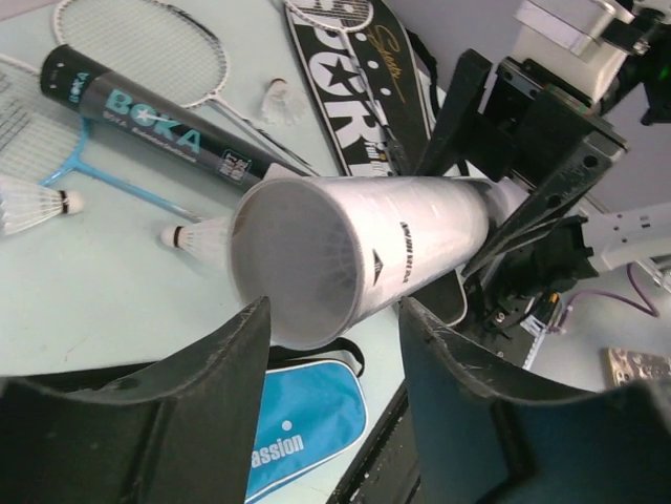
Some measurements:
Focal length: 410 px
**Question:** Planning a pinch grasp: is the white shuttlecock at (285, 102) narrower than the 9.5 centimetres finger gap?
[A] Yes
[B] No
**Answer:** A

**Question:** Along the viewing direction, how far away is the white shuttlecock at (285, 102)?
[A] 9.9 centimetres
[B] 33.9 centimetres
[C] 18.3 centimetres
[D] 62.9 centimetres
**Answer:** D

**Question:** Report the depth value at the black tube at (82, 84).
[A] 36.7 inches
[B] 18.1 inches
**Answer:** B

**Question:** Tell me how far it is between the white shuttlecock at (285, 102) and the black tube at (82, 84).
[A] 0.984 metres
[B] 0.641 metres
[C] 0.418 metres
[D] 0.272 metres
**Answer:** D

